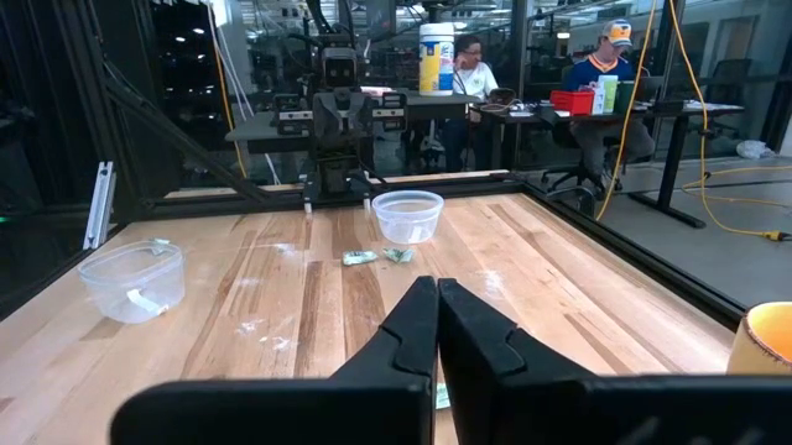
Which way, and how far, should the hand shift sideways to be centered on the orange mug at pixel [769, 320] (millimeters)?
202mm to the right.
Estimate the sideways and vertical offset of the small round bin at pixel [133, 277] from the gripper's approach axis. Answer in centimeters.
28cm to the left, 13cm down.
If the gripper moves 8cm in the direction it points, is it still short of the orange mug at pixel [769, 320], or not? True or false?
True.
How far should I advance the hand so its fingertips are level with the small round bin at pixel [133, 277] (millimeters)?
About 251mm.
